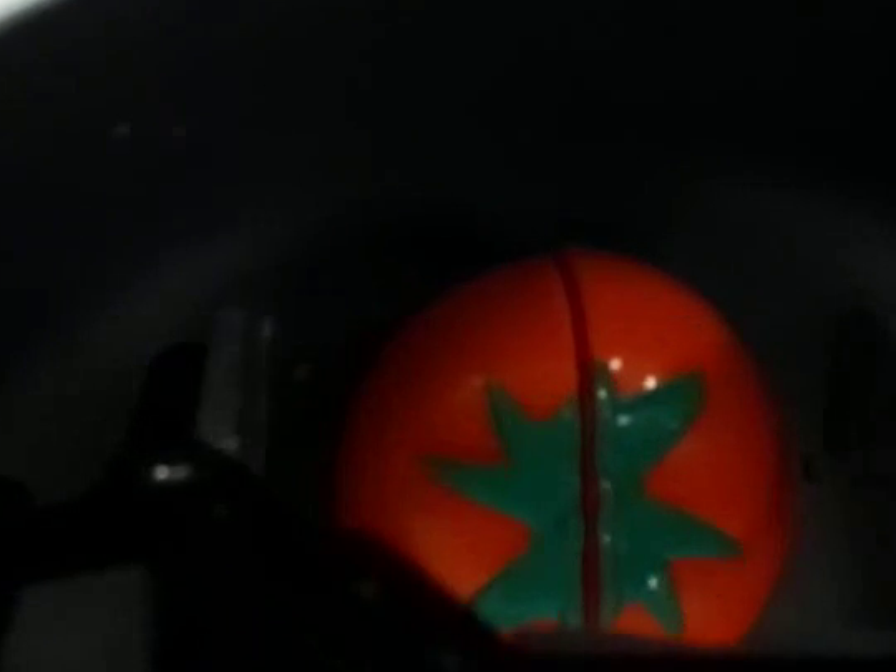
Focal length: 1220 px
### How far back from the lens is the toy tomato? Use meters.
Approx. 0.137 m.

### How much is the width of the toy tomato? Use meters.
Approx. 0.053 m.

